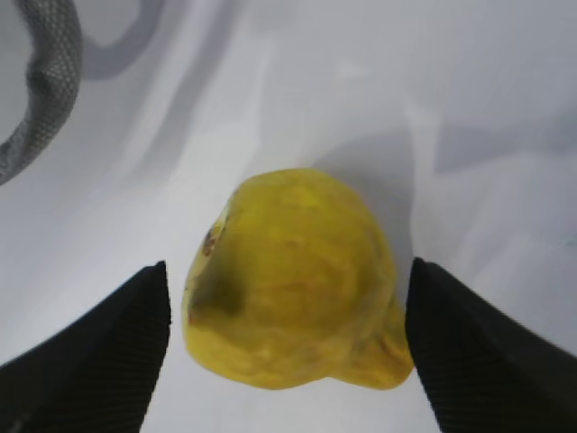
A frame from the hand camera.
Q: Let me know whether point (279, 415) is farther from the camera than 400 mm. True or false?
A: false
Q: Find the depth of point (172, 391). Roughly is fine.
A: 202 mm or so.
Q: what's the real distance point (59, 15) to point (186, 23)
Roughly is fine.
A: Approximately 69 mm.
